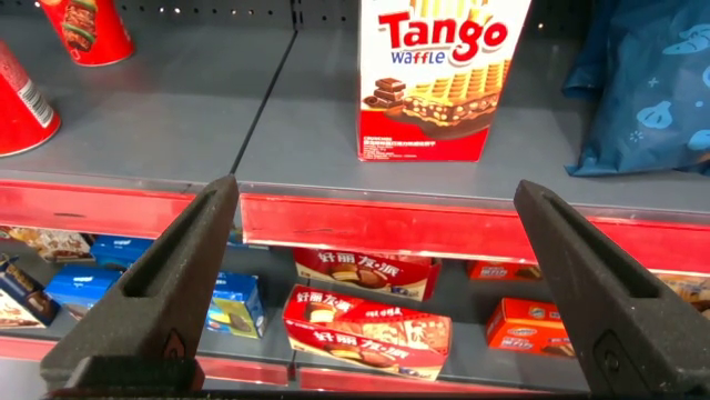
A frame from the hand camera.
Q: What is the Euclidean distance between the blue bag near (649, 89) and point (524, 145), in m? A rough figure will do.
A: Approximately 0.09 m.
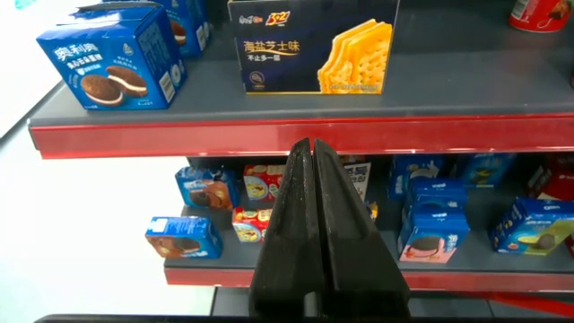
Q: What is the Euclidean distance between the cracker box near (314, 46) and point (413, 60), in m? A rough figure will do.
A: Approximately 0.15 m.
